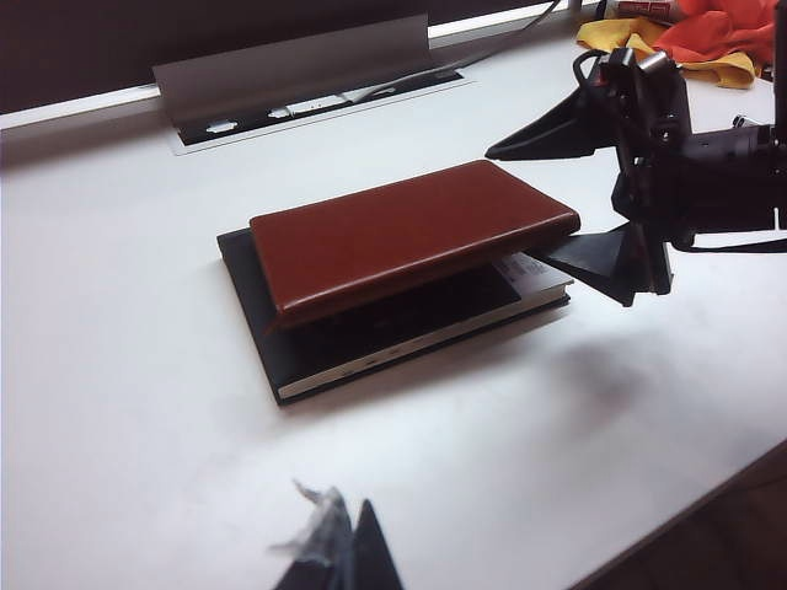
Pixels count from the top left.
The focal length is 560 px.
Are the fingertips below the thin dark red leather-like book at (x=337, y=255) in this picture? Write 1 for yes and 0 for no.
1
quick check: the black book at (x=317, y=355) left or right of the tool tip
left
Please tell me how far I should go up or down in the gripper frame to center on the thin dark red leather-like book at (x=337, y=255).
93 millimetres down
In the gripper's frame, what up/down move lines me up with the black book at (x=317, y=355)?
142 millimetres down
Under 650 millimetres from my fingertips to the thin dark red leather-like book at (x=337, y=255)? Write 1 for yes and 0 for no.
1
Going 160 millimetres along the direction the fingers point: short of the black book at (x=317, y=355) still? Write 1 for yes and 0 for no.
1
